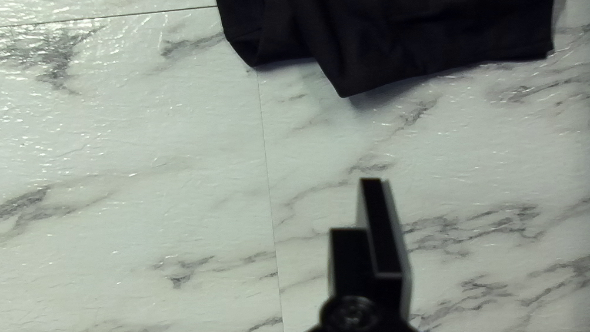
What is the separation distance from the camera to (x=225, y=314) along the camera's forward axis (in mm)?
487

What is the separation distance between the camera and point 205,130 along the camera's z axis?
47.1 cm

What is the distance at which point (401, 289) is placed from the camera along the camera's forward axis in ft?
0.37

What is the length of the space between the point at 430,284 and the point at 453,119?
0.13m

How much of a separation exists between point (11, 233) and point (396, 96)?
0.31 meters

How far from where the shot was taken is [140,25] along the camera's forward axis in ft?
1.52

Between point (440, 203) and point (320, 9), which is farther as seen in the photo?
point (440, 203)

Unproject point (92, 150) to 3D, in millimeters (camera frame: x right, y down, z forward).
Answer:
(-153, -11, 472)

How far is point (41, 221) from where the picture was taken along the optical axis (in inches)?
18.82

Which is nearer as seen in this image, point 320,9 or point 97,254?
point 320,9

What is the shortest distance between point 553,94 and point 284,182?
213mm

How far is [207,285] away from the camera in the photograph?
1.588 feet

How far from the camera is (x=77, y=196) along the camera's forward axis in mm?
476

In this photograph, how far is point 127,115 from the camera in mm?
469

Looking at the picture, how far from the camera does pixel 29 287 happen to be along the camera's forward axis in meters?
0.48

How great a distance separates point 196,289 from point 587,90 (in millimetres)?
335

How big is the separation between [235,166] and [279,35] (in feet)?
0.34

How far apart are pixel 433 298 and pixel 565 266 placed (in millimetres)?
106

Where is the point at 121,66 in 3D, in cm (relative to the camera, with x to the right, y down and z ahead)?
(-12.9, -7.3, 46.5)

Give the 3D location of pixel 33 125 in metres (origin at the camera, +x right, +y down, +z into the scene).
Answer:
(-0.197, -0.030, 0.470)
